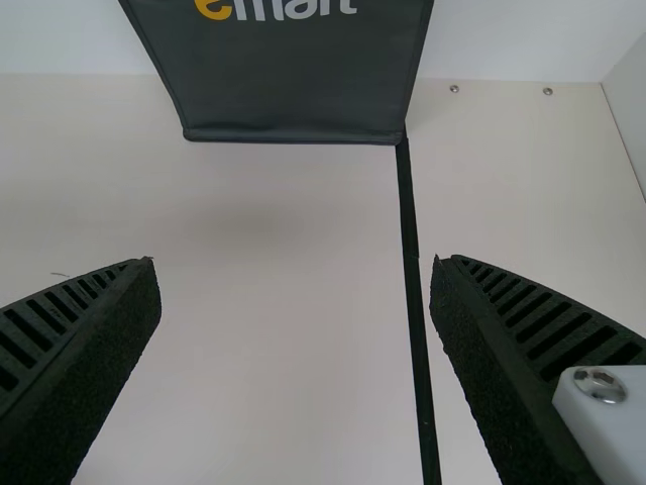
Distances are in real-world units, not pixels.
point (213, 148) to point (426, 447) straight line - 0.431m
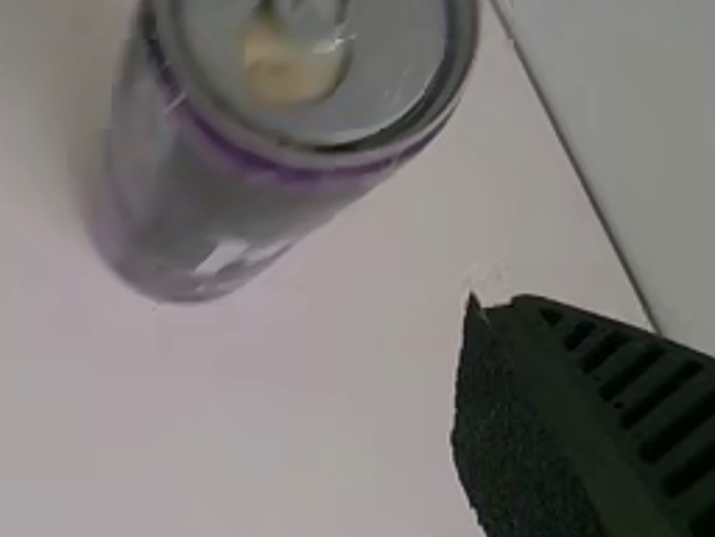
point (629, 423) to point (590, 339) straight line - 0.012m
